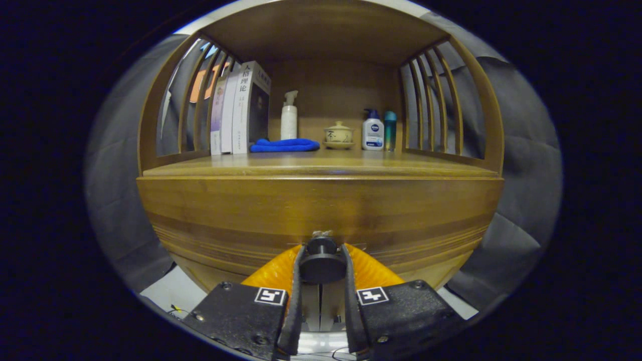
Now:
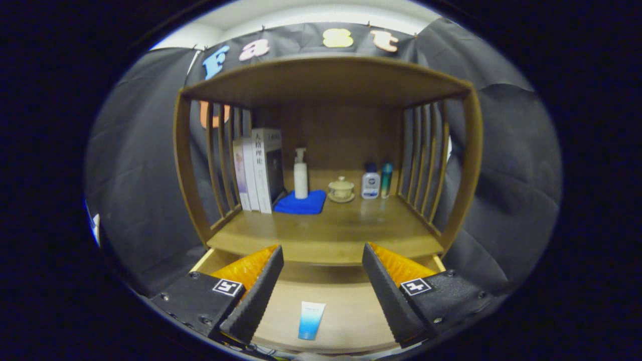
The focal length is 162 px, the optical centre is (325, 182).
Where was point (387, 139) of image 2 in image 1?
[386, 91]
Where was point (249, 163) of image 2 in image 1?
[230, 94]
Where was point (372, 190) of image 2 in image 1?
[377, 138]
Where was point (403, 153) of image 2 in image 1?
[405, 104]
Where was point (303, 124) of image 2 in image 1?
[297, 74]
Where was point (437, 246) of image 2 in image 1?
[485, 173]
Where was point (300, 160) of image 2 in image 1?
[289, 104]
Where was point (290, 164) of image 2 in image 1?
[277, 108]
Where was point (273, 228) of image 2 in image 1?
[241, 158]
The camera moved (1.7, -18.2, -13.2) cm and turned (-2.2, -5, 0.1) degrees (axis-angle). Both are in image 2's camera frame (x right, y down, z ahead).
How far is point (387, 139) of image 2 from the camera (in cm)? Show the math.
Match in image 1: (386, 91)
Lens distortion: too large to triangulate
Depth by eye ≈ 51.7 cm
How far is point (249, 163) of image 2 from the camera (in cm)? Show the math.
Match in image 1: (230, 94)
Lens distortion: too large to triangulate
Depth by eye ≈ 40.5 cm
